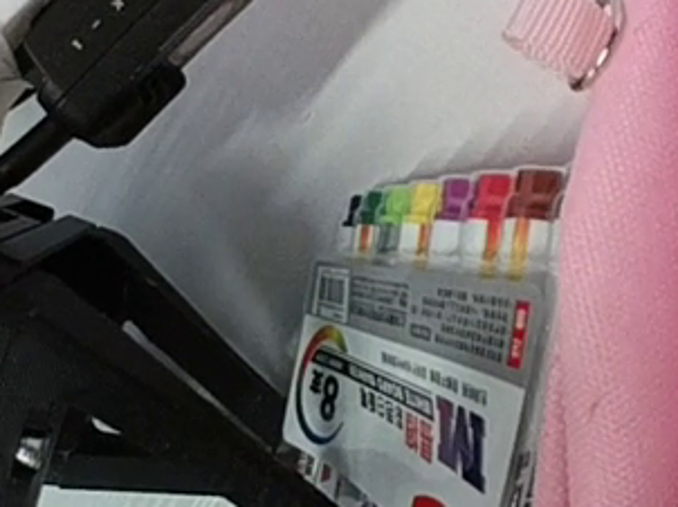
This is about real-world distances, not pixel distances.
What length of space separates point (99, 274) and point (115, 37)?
63 millimetres

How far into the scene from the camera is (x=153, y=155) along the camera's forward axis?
0.222 meters

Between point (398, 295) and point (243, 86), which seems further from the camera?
point (243, 86)

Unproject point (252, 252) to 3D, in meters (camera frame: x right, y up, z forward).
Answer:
(-0.023, 0.000, 0.206)

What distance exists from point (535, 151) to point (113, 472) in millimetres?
129

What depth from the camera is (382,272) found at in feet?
0.554

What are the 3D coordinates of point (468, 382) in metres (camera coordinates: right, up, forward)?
(0.023, -0.022, 0.134)

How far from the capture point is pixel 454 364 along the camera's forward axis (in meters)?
0.138

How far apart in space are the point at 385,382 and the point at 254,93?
96mm

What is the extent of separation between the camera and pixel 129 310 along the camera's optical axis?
17.8 centimetres

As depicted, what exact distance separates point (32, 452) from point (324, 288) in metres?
0.086

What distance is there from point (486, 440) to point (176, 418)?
0.176ft

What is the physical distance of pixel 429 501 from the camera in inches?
5.24

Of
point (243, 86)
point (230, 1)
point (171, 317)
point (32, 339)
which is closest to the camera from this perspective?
point (32, 339)

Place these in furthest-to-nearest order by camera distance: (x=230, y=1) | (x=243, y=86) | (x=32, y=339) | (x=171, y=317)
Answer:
(x=243, y=86) → (x=171, y=317) → (x=230, y=1) → (x=32, y=339)

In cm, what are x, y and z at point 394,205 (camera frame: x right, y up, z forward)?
(1.2, 1.1, 17.6)

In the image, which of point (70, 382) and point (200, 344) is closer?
point (70, 382)

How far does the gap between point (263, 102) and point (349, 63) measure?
0.085ft

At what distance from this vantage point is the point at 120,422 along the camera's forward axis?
0.127 metres

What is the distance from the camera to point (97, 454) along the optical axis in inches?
7.09

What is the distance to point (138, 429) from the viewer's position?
128 mm

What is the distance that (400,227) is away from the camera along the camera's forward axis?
0.170 metres
